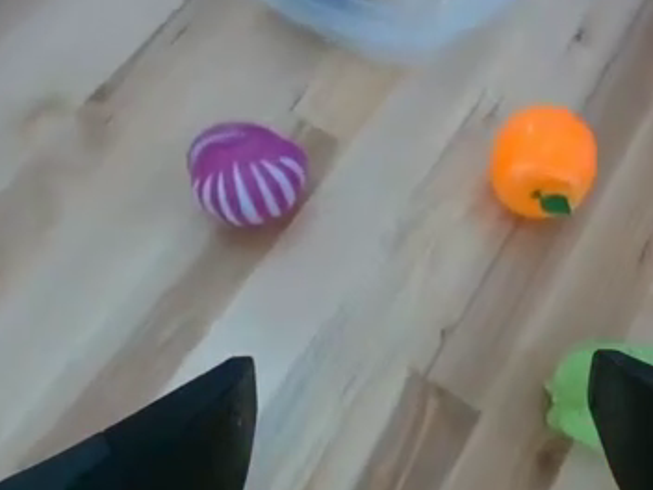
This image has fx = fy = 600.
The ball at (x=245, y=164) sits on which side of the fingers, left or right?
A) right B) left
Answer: B
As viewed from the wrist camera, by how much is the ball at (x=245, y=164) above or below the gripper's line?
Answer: Up by 11 mm.
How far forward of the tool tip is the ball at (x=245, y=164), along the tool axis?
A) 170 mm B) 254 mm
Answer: A
